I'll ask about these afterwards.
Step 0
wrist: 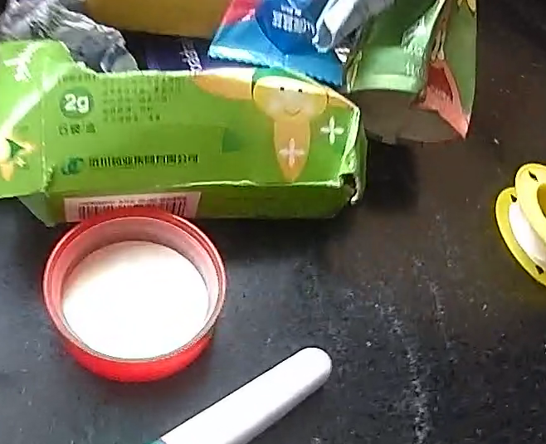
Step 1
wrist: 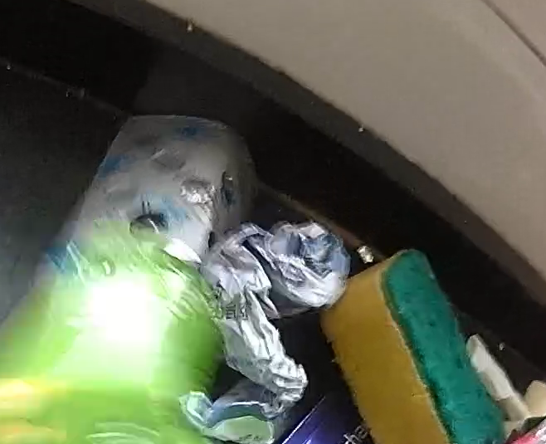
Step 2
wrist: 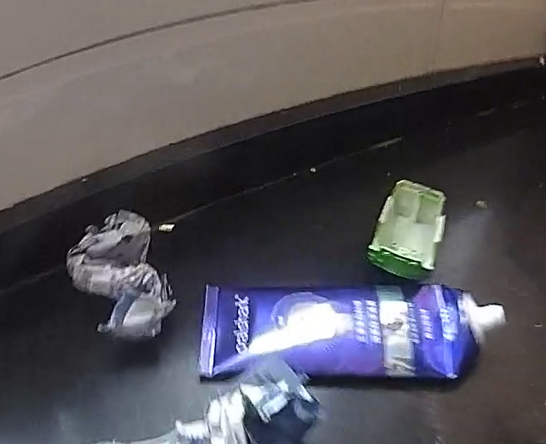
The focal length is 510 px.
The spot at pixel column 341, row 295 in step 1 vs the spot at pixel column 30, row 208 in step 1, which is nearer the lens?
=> the spot at pixel column 30, row 208 in step 1
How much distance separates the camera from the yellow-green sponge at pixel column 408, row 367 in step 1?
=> 14.8 centimetres
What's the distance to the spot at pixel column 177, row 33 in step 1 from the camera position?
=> 16.5 centimetres
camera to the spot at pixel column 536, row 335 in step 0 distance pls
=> 16.0 centimetres
